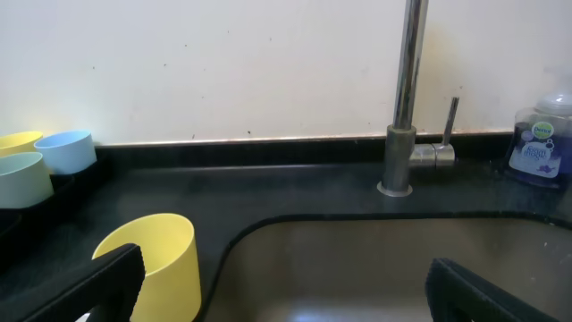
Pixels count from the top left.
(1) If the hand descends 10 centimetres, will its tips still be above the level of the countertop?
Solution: Yes.
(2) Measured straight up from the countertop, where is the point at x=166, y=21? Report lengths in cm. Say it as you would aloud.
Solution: Twenty-four centimetres.
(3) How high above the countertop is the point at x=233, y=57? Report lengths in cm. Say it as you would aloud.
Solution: Eighteen centimetres.
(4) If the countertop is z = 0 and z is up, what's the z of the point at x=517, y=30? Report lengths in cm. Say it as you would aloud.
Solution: Twenty centimetres.
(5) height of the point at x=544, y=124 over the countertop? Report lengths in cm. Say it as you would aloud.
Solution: Nine centimetres.
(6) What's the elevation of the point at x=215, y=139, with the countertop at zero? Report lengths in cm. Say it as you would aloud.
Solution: Five centimetres.
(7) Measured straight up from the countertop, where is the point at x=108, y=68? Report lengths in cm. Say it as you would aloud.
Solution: Seventeen centimetres.
